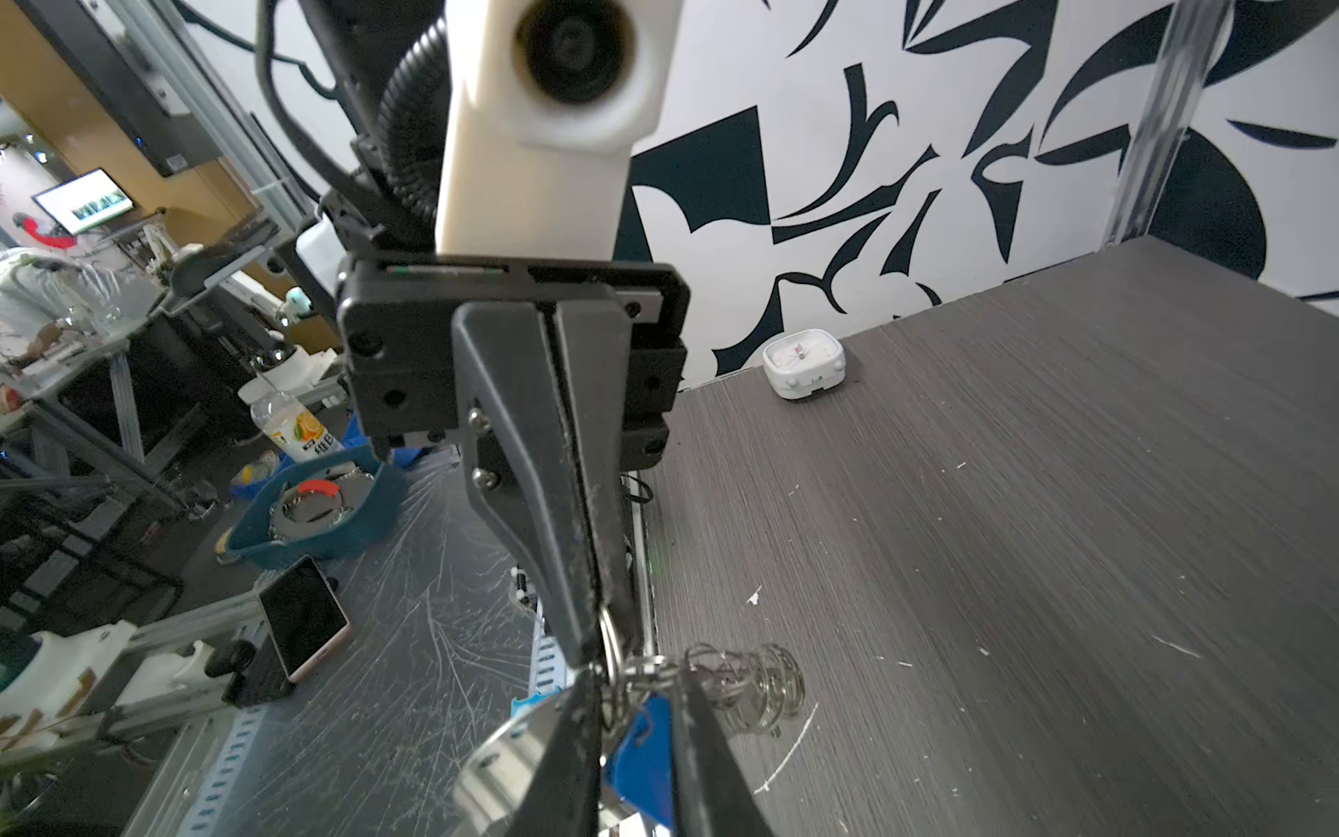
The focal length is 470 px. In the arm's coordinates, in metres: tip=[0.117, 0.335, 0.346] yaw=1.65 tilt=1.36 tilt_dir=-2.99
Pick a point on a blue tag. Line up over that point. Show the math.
Blue tag: pixel (625, 771)
Spot straight below the gripper: (633, 692)
Error right in the picture ≈ -0.002 m
Error up in the picture ≈ -0.012 m
Picture right, in the arm's axes = (cos(yaw), sin(yaw)) = (cos(1.65), sin(1.65)) = (-0.079, 0.997)
Picture up, in the arm's axes = (-sin(yaw), cos(yaw)) = (-0.997, -0.079)
Move = error right · picture right + error up · picture up = -0.002 · (-0.079, 0.997) + (-0.012) · (-0.997, -0.079) = (0.012, -0.001) m
Target = tip + move = (0.117, 0.335) + (0.012, -0.001) = (0.129, 0.334) m
Length of the move = √(0.012² + (-0.001)²) = 0.012 m
Lined up before the move (within 0.02 m)? 0.012 < 0.02, so yes
